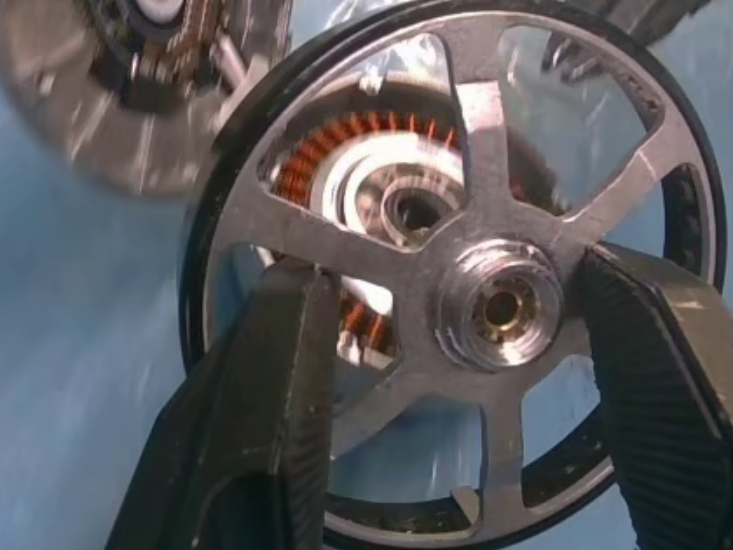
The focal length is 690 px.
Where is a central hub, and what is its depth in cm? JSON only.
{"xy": [501, 308], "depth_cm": 9.7}
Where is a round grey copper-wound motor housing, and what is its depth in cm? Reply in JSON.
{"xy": [67, 46], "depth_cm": 11.6}
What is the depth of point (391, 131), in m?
0.194
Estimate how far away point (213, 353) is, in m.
0.076
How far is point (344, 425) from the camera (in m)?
0.100
